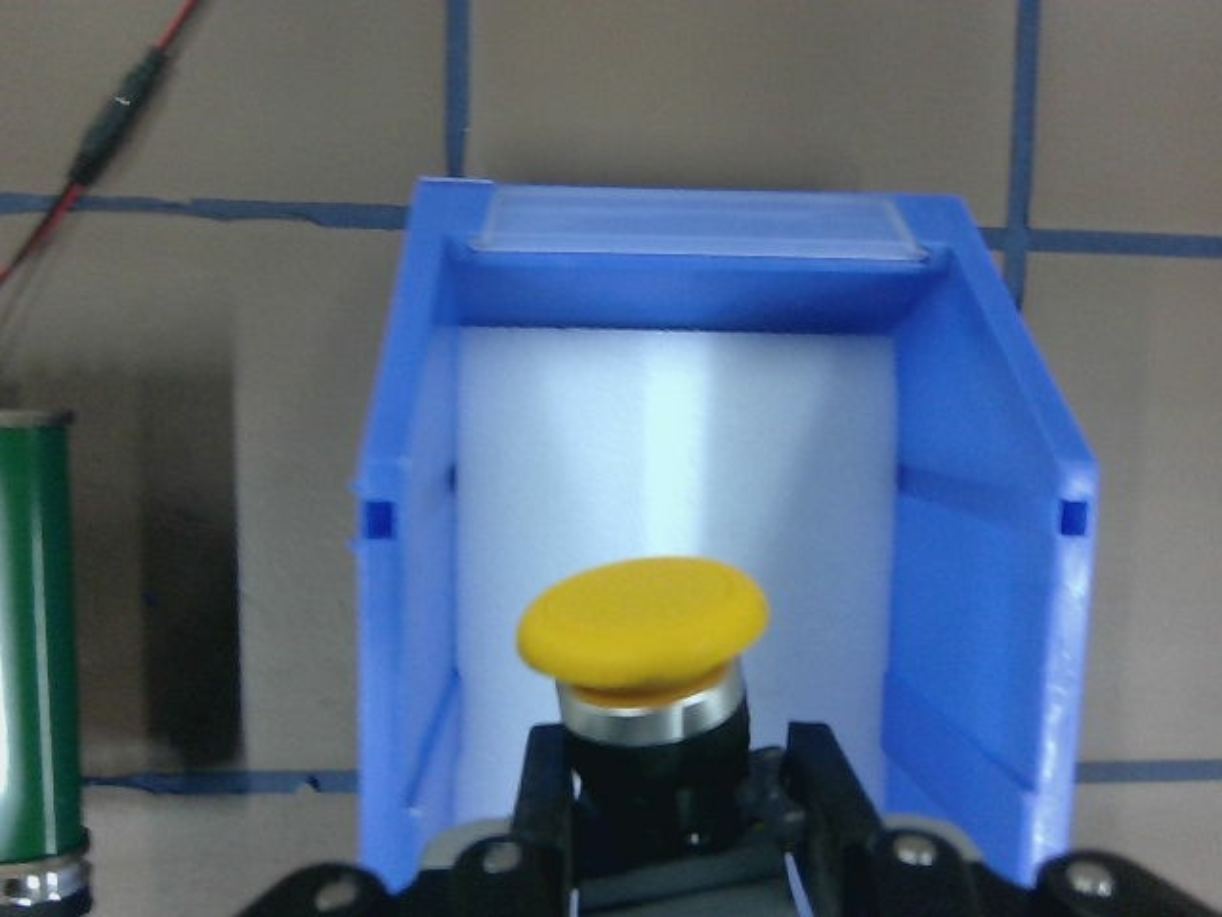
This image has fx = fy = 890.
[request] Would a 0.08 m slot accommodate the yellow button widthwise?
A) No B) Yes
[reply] B
